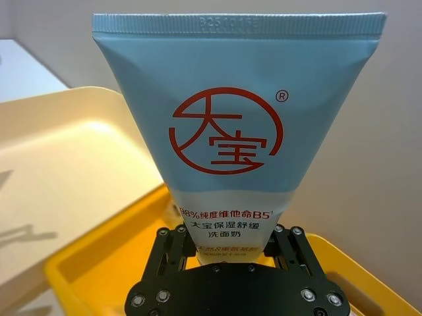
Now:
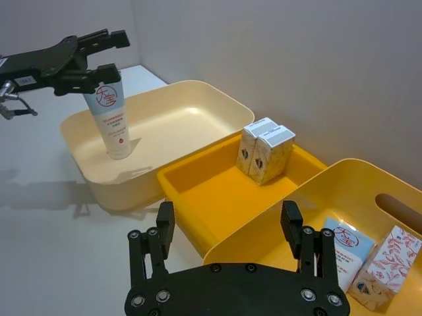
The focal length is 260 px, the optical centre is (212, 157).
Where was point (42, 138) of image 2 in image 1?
out of view
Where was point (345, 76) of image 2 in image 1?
hidden
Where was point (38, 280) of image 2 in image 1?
out of view
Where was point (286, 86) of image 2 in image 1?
hidden
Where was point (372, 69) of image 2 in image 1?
[351, 144]
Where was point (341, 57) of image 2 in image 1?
hidden
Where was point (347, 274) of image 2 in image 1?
out of view
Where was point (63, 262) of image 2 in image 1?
out of view
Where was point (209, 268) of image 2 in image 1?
on the gripper
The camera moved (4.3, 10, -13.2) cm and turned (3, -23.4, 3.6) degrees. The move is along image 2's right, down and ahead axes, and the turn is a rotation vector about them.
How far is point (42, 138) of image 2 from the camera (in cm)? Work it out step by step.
Match in image 1: out of view, so can't triangulate
Depth by eye ≈ 58.7 cm
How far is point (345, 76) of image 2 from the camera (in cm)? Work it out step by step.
Match in image 1: hidden, so can't triangulate
Depth by eye ≈ 36.1 cm
